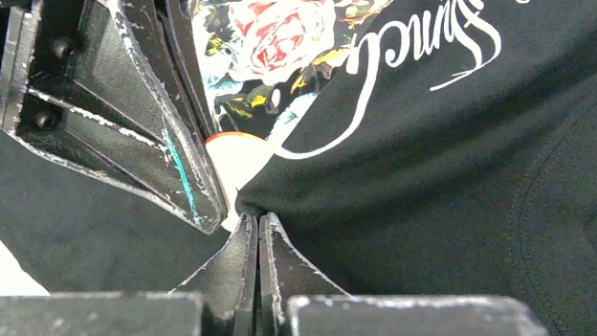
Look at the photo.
The side offset from the fingertips to the black T-shirt at (467,176) works out to 8.7cm right.
In the gripper's forward direction, the gap from the tips to the black T-shirt at (467,176) measures 2.7cm.
